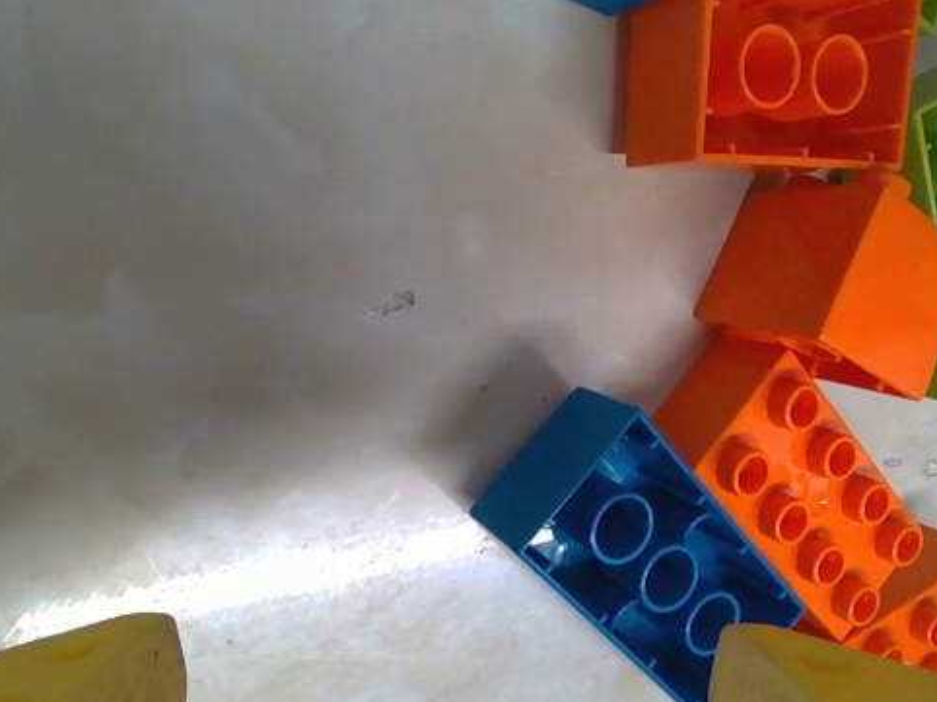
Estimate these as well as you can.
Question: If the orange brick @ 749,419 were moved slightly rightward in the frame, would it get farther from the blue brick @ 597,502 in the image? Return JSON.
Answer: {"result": "yes"}

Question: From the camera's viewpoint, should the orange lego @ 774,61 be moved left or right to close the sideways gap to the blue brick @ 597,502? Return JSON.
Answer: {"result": "left"}

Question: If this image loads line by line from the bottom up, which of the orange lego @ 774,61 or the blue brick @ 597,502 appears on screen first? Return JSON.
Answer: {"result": "the blue brick"}

